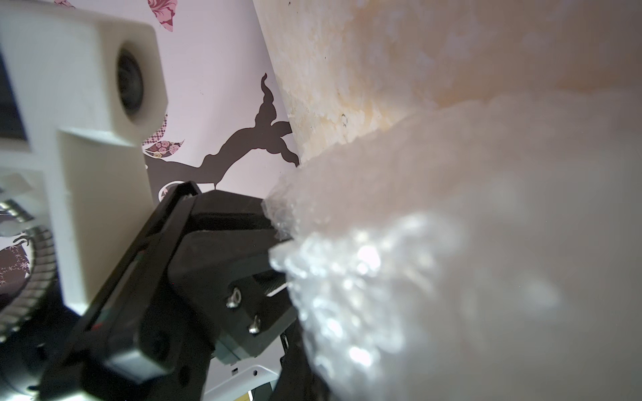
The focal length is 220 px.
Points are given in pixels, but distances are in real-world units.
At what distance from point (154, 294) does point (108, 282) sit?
0.024 m

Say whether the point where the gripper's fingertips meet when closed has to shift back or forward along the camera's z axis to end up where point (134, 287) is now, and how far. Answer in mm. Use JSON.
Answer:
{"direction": "back", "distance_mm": 20}

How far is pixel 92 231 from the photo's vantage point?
2.91 inches

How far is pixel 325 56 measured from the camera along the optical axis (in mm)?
228

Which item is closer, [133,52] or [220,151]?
[133,52]

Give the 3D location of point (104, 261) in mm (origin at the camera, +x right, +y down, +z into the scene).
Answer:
(-75, 23, 80)

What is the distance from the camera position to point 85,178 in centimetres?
6.8

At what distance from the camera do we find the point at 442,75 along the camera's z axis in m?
0.113

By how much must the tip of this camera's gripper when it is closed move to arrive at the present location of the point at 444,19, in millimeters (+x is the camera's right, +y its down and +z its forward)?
(59, -125, 7)

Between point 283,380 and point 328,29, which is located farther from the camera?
point 328,29

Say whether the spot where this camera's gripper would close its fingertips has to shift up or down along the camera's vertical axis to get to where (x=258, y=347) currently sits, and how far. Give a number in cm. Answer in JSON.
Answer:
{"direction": "down", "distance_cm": 2.1}

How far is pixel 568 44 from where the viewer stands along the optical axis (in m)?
0.069

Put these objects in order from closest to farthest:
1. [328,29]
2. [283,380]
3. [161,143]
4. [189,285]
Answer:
[283,380]
[189,285]
[328,29]
[161,143]

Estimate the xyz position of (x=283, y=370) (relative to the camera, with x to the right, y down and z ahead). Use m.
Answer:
(-0.008, 0.047, 0.064)

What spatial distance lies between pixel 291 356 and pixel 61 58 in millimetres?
95

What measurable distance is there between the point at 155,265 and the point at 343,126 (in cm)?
20.9

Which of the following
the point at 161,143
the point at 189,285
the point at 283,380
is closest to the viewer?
the point at 283,380

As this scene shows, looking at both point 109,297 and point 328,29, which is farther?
point 328,29

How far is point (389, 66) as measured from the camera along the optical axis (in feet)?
0.480

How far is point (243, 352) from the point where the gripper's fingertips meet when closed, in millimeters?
43

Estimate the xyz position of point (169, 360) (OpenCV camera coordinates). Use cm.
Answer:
(-4.6, 5.0, 7.2)

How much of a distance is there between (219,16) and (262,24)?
0.109 metres

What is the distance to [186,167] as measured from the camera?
1.696 ft

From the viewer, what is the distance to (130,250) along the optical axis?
0.299ft

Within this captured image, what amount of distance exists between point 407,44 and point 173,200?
0.153 meters

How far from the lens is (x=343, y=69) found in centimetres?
20.3

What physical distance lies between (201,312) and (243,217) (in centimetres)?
3.9
